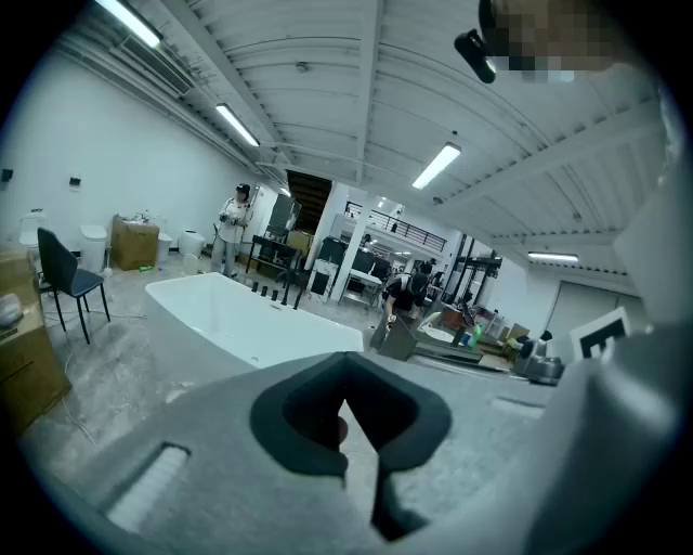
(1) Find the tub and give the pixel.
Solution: 234,315
